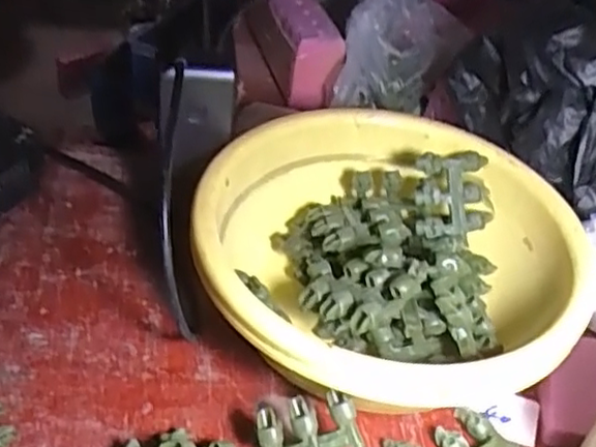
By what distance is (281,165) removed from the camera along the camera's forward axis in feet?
1.557

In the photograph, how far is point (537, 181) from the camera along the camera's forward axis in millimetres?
455

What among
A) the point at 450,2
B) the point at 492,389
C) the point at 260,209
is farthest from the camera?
the point at 450,2

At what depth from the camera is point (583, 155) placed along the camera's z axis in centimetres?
48.6

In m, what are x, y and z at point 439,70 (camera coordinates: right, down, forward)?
(0.122, -0.131, 0.622)

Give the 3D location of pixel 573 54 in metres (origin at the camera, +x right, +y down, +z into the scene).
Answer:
(0.182, -0.111, 0.479)

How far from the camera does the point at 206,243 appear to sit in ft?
1.230

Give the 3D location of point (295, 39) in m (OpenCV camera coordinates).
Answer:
(-0.003, -0.170, 0.664)

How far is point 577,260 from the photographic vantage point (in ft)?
1.313

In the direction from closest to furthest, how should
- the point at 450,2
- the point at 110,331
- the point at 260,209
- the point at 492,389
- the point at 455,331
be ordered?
the point at 492,389
the point at 455,331
the point at 110,331
the point at 260,209
the point at 450,2

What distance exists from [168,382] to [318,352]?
11.6 centimetres

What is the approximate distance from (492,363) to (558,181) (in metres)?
0.219

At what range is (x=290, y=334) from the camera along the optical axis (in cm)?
33.8

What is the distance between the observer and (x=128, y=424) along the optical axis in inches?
14.94

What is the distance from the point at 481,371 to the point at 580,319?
0.071m

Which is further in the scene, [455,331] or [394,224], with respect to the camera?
[394,224]

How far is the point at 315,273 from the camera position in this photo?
17.28 inches

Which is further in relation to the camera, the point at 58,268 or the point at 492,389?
the point at 58,268

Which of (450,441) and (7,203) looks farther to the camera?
(7,203)

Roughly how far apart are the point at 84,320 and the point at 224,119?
15.3 cm

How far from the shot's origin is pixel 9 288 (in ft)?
1.440

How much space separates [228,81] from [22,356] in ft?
0.673

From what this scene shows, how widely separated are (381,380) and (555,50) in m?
0.279
